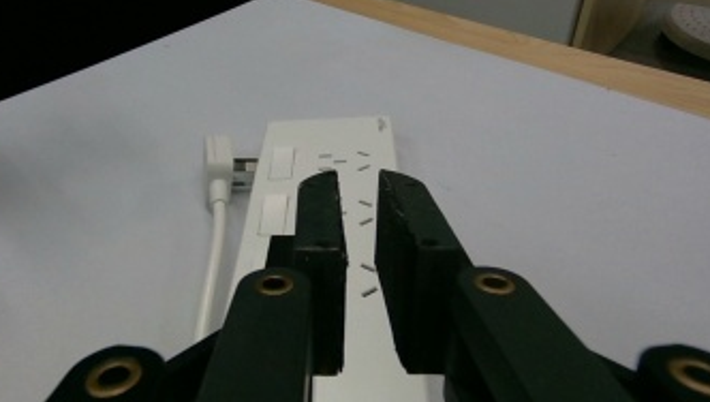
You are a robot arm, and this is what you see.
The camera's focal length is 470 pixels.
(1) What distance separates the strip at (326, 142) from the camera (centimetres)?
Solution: Close to 29.7 centimetres.
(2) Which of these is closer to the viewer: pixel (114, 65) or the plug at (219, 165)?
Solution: I'd say the plug at (219, 165).
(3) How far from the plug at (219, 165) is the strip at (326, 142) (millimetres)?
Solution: approx 69 millimetres
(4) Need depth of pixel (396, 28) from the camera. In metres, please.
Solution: It's about 0.479 metres away.
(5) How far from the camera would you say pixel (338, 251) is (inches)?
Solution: Pixel (338, 251) sits about 3.2 inches away.
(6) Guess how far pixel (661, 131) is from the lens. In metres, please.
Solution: 0.334 metres or so.
